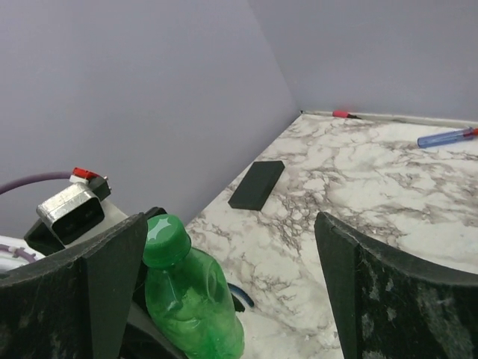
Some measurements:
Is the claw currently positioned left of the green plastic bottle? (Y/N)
N.
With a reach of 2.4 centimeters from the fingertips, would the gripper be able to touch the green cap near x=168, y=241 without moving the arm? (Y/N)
N.
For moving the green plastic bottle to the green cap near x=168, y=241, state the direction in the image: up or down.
up
